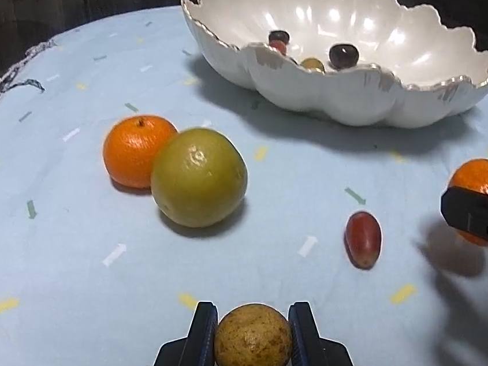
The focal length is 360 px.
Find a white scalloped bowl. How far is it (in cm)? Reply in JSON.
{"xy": [372, 101], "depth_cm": 19.6}
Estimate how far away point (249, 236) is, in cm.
18.1
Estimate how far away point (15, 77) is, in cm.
28.5
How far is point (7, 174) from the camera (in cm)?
20.1
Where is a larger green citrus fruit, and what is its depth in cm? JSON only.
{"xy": [199, 176], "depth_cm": 15.6}
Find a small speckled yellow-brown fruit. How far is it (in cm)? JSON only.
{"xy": [252, 344], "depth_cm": 10.1}
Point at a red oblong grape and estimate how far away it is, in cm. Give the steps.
Pixel: (364, 240)
Endpoints: (362, 210), (362, 269)
Apparent size = 269 − 210 = 59 px
Physical size ≈ 3.0 cm
Depth = focal length × physical size ÷ apparent size = 360 × 3.0 ÷ 59 = 18.3 cm
